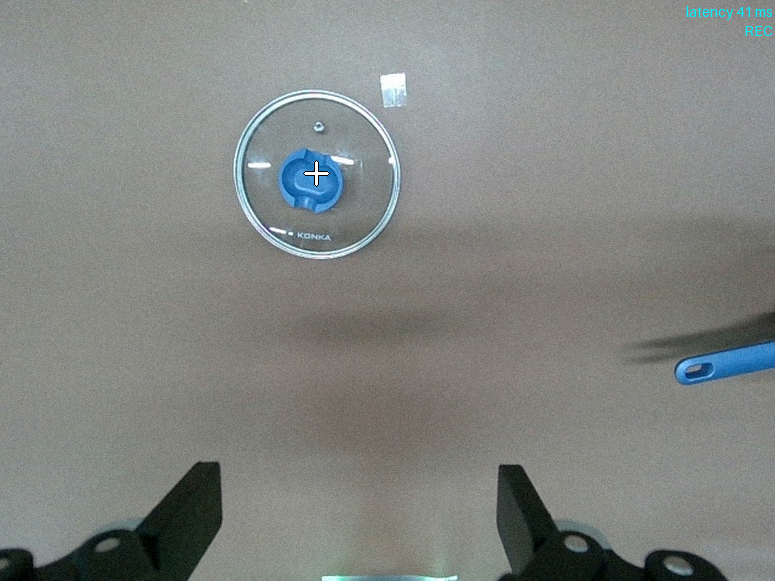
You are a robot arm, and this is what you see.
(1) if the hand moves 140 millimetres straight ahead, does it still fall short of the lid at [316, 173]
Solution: yep
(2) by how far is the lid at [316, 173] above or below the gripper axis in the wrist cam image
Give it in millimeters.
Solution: 154 millimetres up
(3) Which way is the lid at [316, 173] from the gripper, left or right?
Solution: left
